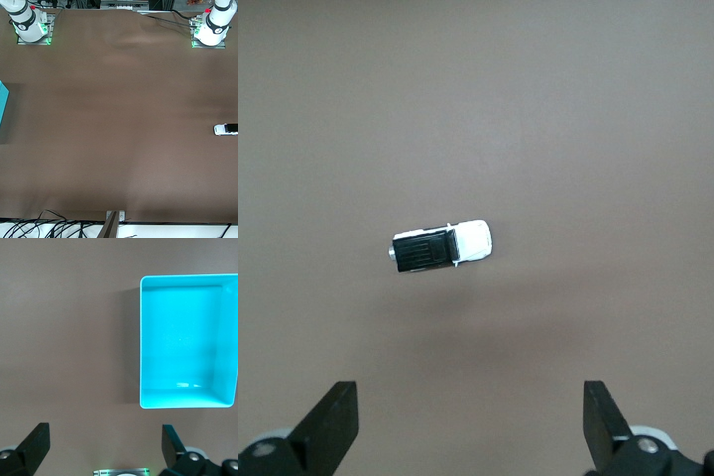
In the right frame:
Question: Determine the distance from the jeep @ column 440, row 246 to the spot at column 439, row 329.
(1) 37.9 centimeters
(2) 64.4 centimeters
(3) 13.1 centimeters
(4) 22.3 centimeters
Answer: 3

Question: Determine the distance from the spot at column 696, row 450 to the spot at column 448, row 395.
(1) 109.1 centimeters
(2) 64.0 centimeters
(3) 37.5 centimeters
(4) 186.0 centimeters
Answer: 3

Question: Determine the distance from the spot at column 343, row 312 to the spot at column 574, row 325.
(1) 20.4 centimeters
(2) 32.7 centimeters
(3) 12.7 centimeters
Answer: 2

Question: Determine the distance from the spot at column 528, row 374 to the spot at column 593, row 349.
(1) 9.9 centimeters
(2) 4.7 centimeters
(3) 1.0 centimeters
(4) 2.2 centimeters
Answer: 1

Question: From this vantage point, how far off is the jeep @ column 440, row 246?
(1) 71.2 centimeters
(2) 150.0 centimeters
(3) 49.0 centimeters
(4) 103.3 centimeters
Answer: 3

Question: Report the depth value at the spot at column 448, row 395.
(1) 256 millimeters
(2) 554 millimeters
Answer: 2

